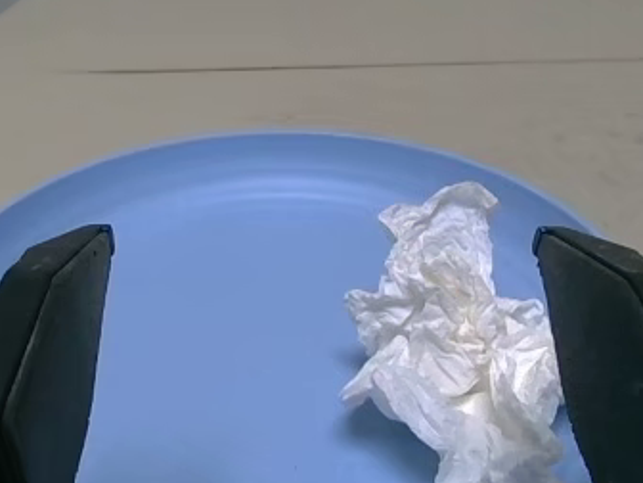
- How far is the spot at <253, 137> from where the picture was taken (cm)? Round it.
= 29
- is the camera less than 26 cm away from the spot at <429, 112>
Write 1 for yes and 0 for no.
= 0
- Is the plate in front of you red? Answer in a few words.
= No, it's blue.
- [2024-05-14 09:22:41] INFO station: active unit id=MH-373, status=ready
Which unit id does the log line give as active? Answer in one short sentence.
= The active unit id is MH-373.
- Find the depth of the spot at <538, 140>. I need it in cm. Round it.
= 36
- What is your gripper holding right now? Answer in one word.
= Nothing
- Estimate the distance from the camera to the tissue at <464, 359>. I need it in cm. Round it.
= 17
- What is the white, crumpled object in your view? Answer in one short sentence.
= It is a crumpled tissue or paper towel.
